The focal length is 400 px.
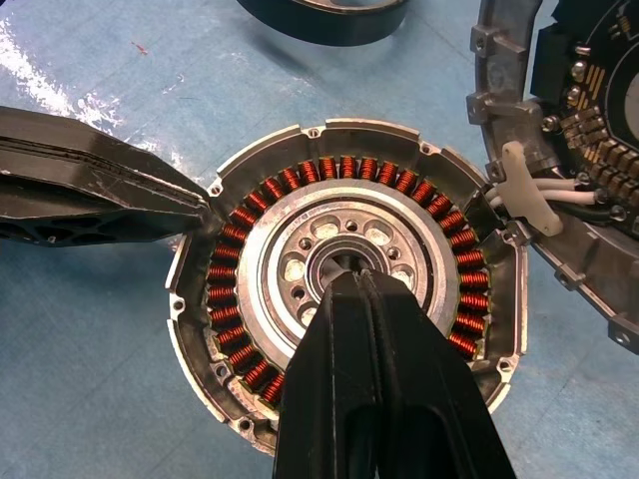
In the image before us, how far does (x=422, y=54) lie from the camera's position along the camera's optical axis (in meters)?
0.184

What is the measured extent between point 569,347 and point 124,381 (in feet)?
0.508

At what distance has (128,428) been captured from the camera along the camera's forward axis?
0.427 ft

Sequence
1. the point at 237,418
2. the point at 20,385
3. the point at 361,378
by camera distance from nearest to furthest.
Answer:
1. the point at 361,378
2. the point at 237,418
3. the point at 20,385

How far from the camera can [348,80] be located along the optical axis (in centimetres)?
17.9

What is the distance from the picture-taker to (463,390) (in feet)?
0.198

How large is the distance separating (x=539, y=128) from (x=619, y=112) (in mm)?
18

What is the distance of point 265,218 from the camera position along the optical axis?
0.123m

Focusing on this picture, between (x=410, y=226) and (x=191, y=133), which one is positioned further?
(x=191, y=133)

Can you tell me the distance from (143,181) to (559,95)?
108mm

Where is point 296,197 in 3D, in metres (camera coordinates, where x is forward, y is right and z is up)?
(0.125, -0.006, 0.014)

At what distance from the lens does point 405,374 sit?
0.061 meters

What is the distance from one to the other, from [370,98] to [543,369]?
0.128 m

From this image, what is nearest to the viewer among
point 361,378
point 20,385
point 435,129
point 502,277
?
point 361,378

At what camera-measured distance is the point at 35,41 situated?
19.1cm

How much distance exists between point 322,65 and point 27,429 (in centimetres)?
18.4

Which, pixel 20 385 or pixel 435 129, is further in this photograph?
pixel 435 129

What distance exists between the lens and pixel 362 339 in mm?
69

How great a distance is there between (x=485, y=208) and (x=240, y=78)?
12.4cm

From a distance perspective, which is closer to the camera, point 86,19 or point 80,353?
point 80,353

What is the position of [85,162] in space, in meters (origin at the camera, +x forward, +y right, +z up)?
(0.103, -0.060, 0.021)

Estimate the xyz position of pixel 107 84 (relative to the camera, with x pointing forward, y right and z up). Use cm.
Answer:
(18.0, -9.6, 7.3)

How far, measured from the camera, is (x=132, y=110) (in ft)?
0.573
